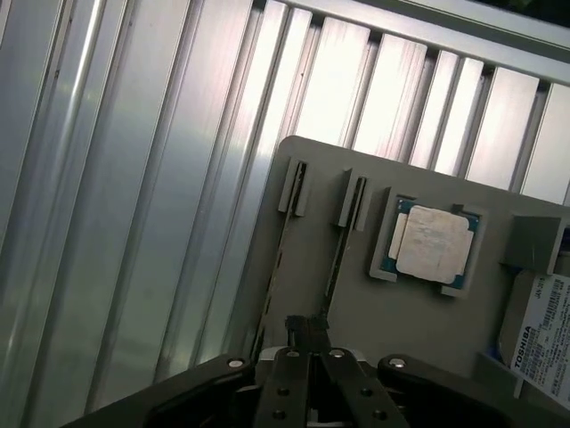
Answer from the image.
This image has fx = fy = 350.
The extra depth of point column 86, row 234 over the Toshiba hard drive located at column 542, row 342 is 3.9cm.
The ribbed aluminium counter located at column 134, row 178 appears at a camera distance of 22.8cm.
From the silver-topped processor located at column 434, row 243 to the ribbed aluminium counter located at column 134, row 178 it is 19.4cm.
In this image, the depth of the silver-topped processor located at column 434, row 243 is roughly 21.4cm.
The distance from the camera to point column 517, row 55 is 23.3cm.
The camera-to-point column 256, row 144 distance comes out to 23.1cm.
